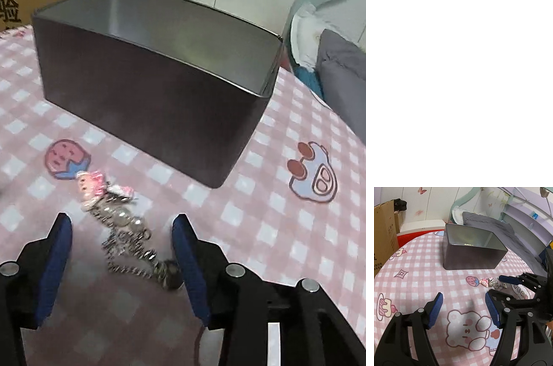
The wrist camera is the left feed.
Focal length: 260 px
Next: the spot at (265, 160) or the open grey metal tin at (156, 90), which is closer to the camera?
open grey metal tin at (156, 90)

For this image, determine the depth of the spot at (72, 117). Report lengths in millimetres. Leave out the unit.
160

Along the viewing direction, how far away is the spot at (246, 157)? Report lengths in millimetres. Leave out the unit.
174

How far is the spot at (246, 157) to the open grey metal tin at (156, 90)? Report lengths in millimetres. Leave out the unit.
82

Work out how far the spot at (55, 108) is from the camera's viewpoint. Report lengths in millimetres. Leave out the unit.
160

Please estimate how far the spot at (230, 180) lies from the spot at (265, 160). Report lengths in millimetres. Leave out the unit.
36

Estimate the true distance between the spot at (241, 111) and the spot at (72, 117). Report lengths in millimetres. Leave out the unit.
112

